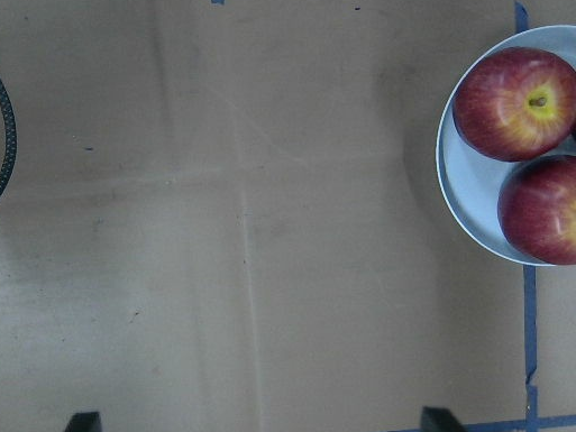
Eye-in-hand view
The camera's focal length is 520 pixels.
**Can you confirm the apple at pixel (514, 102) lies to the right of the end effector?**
yes

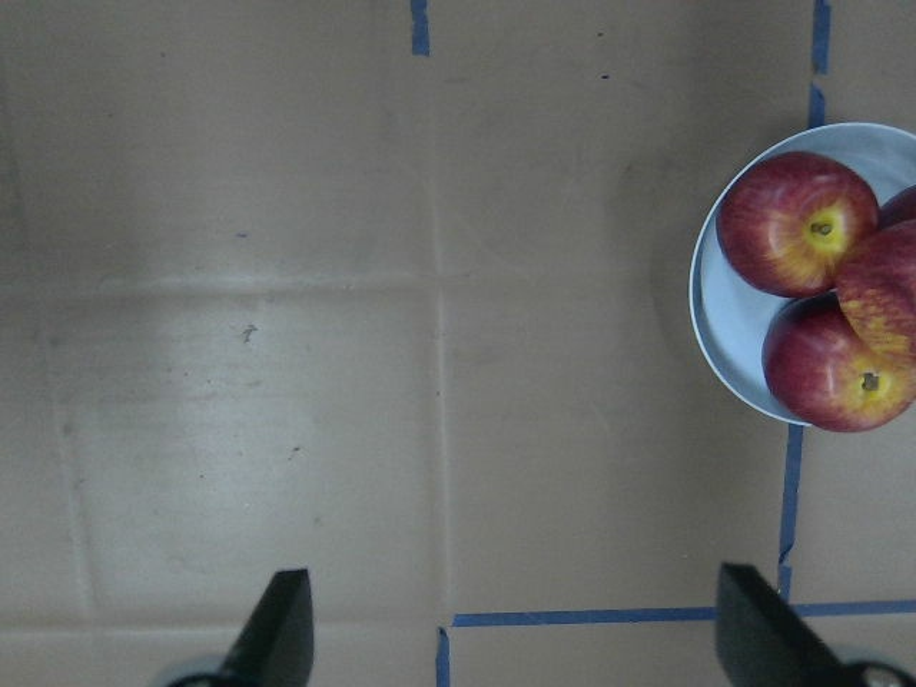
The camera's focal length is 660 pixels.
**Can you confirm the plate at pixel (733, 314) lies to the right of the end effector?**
yes

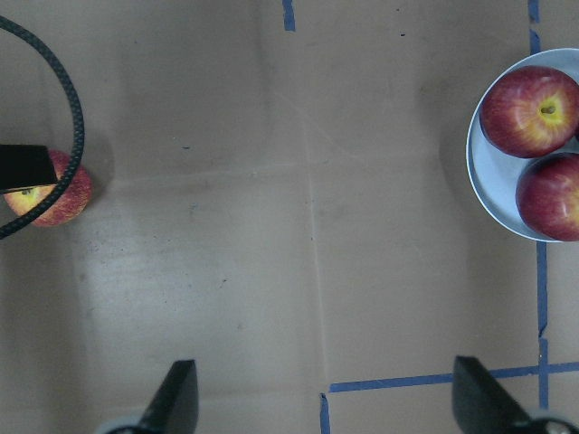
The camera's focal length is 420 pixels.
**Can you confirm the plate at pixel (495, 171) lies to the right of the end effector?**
yes

